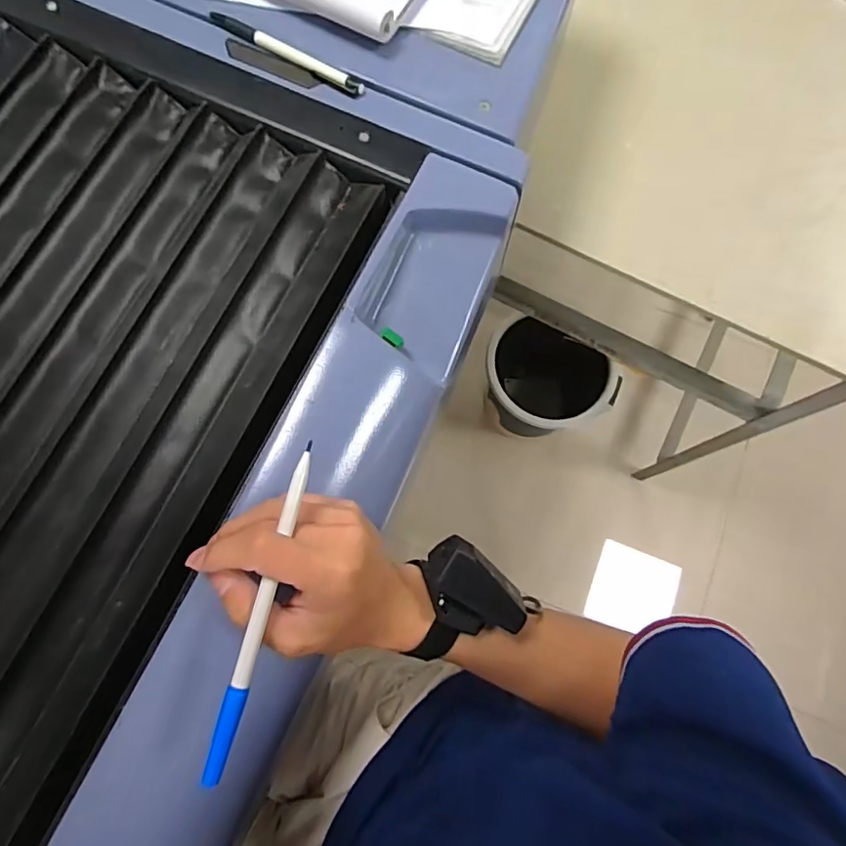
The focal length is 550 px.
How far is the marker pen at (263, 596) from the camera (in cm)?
28.9
